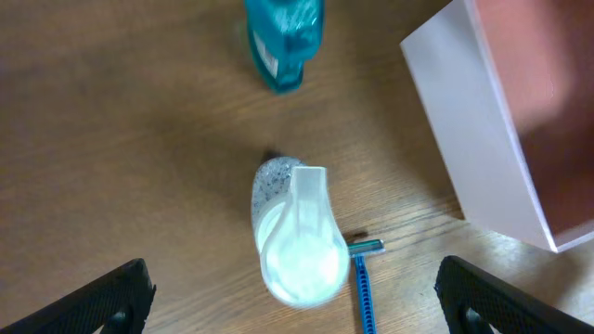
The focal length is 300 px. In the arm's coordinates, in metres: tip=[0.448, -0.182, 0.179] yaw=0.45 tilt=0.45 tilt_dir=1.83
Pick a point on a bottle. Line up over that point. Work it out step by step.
Bottle: pixel (300, 240)
Where the gripper would land: (290, 253)
Offset right in the image ≈ 0.004 m
Offset up in the image ≈ 0.005 m
Image right, in the arm's axes = (cos(yaw), sin(yaw)) = (cos(0.45), sin(0.45)) = (0.900, 0.435)
Image up, in the arm's axes = (-sin(yaw), cos(yaw)) = (-0.435, 0.900)
Move = offset right × image right + offset up × image up = 0.004 × (0.900, 0.435) + 0.005 × (-0.435, 0.900) = (0.001, 0.006) m
New position = tip + move = (0.448, -0.182) + (0.001, 0.006) = (0.449, -0.176) m
Distance to move = √(0.001² + 0.006²) = 0.006 m
Lined up to begin with (within 0.02 m)? 0.006 < 0.02, so yes
